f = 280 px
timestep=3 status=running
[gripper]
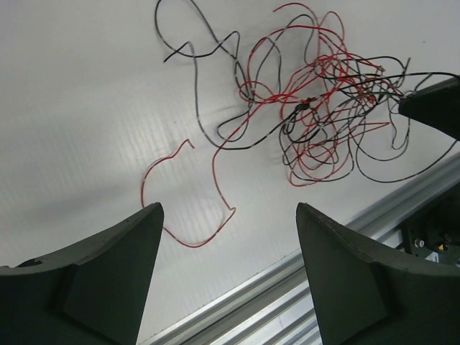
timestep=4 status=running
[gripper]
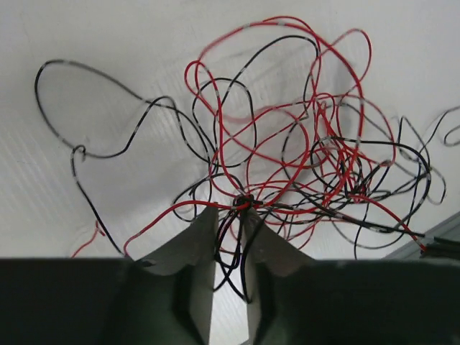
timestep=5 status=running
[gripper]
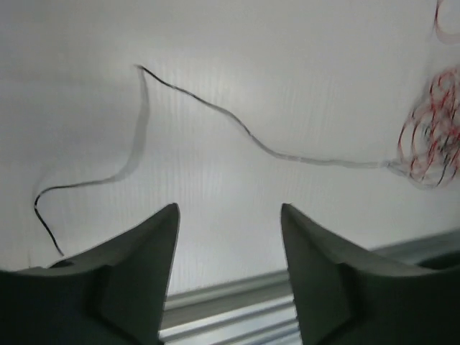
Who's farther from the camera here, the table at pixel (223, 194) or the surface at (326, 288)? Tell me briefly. Probably the table at pixel (223, 194).
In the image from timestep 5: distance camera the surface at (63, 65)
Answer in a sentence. That's 171 millimetres.
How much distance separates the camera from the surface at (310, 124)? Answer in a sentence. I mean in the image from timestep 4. It's about 220 millimetres away.
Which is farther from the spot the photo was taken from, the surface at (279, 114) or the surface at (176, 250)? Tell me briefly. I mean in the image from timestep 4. Probably the surface at (279, 114).
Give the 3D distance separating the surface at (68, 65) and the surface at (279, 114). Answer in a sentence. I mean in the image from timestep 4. I get 143 millimetres.
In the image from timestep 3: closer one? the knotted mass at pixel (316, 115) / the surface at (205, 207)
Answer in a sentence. That would be the surface at (205, 207).
